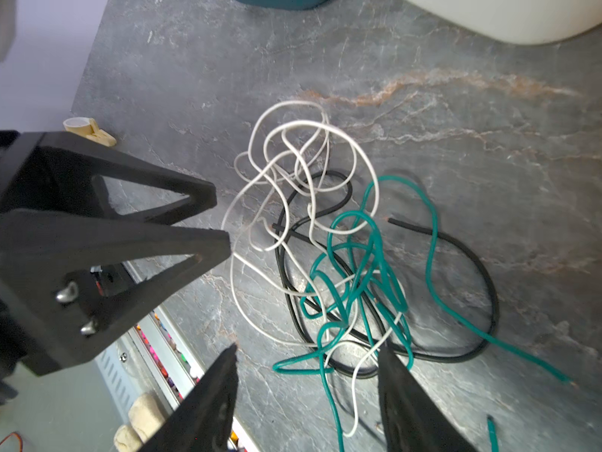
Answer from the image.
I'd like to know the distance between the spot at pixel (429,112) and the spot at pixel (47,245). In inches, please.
Roughly 7.8 in.
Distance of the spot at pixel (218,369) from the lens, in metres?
The spot at pixel (218,369) sits about 0.081 m away.
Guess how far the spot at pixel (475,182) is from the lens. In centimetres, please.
Somewhere near 14.7 cm.
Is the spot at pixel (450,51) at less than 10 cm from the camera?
no
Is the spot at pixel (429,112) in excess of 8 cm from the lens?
yes
